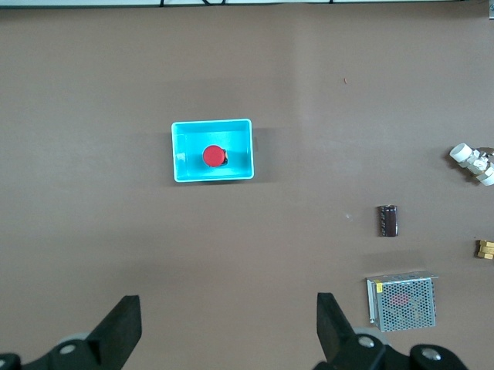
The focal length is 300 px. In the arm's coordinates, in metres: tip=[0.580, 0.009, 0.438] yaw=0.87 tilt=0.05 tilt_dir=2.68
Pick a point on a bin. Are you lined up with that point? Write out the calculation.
Bin: pixel (212, 122)
Where the gripper would land: (247, 210)
Offset right in the image ~ -0.060 m
Offset up in the image ~ 0.169 m
Image right, in the arm's axes = (cos(yaw), sin(yaw)) = (cos(0.87), sin(0.87)) = (0.645, 0.764)
Image up, in the arm's axes = (-sin(yaw), cos(yaw)) = (-0.764, 0.645)
Move = offset right * image right + offset up * image up = -0.060 * (0.645, 0.764) + 0.169 * (-0.764, 0.645) = (-0.168, 0.063) m
New position = tip + move = (0.580, 0.009) + (-0.168, 0.063) = (0.412, 0.072) m
Distance to move = sqrt((-0.168)**2 + 0.063**2) = 0.179 m
Lined up (within 0.02 m)? 0.179 >= 0.02, so no
